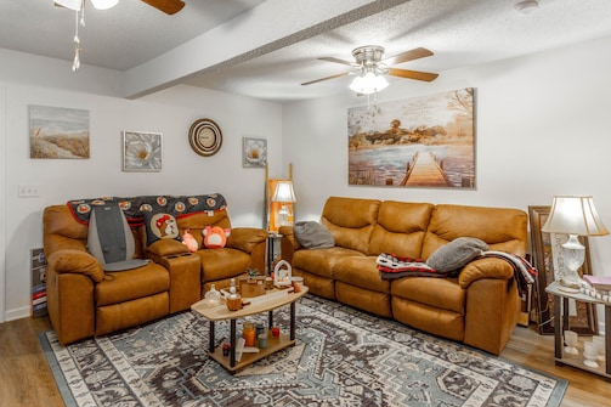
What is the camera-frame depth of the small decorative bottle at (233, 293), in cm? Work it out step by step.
Edge pixels: (231, 278), (240, 309)
Physical size parallel to the image plane ≈ 21.4 cm
Size in the image = √((240 − 231)² + (309 − 278)²) = 32 px
Focal length ≈ 350 px
Depth = focal length × physical size / size in the image = 350 × 21.4 / 32 = 234.1 cm
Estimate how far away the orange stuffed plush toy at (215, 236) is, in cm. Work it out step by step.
Edge pixels: (202, 237), (227, 237)
Physical size parallel to the image plane ≈ 27.7 cm
Size in the image = 227 − 202 = 25 px
Depth = focal length × physical size / size in the image = 350 × 27.7 / 25 = 387.8 cm
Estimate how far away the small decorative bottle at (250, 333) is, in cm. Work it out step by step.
Edge pixels: (249, 322), (249, 346)
Physical size parallel to the image plane ≈ 17.4 cm
Size in the image = 346 − 322 = 24 px
Depth = focal length × physical size / size in the image = 350 × 17.4 / 24 = 253.7 cm
